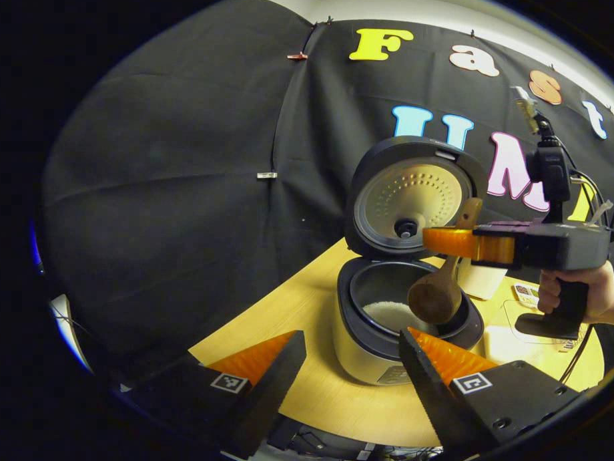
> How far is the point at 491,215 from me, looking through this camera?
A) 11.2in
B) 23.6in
B)
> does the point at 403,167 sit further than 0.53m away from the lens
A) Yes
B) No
B)
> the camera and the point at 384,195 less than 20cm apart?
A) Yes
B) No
B)
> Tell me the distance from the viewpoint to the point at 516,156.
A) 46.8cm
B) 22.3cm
A)
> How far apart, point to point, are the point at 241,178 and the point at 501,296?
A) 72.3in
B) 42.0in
B)
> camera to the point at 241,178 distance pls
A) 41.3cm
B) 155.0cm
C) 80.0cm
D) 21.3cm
C)
